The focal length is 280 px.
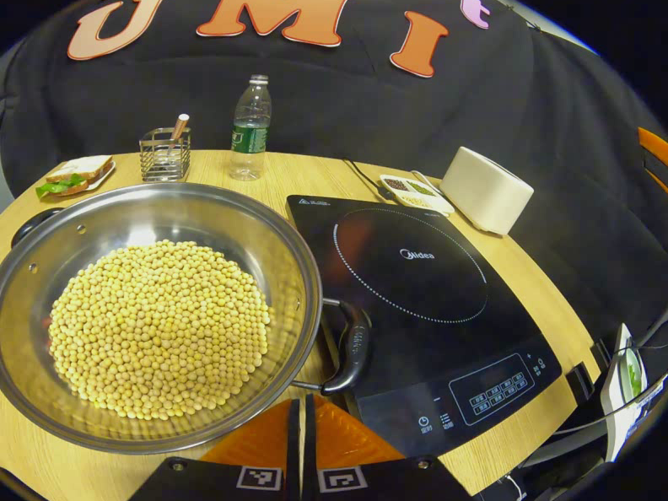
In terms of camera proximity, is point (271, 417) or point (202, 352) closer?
point (271, 417)

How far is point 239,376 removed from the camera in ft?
0.52

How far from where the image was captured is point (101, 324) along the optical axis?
0.485ft

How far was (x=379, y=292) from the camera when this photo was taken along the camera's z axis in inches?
9.18

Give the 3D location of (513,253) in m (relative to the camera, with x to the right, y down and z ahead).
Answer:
(0.411, -0.003, 0.516)

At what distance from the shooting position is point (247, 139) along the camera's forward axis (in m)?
0.41

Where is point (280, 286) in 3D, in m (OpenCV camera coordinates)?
(-0.042, 0.032, 0.209)

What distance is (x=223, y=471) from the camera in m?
0.05

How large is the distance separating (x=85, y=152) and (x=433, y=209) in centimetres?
94.2

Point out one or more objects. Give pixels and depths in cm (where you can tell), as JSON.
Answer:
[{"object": "pot", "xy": [149, 314], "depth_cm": 17.6}, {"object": "induction cooktop", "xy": [422, 301], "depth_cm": 23.8}, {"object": "sandwich", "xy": [73, 176]}, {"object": "water bottle", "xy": [250, 128]}, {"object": "white toaster", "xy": [487, 190], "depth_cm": 49.4}, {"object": "table", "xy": [10, 436]}]

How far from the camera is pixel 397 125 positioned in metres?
0.71

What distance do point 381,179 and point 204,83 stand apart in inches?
20.40

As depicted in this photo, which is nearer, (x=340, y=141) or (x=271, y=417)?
(x=271, y=417)

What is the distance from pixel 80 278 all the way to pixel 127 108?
62.3 cm

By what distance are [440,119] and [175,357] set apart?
35.87 inches

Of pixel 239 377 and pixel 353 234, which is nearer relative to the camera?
pixel 239 377

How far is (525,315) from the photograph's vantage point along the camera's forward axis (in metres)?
0.27

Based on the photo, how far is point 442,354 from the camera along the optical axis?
192 millimetres
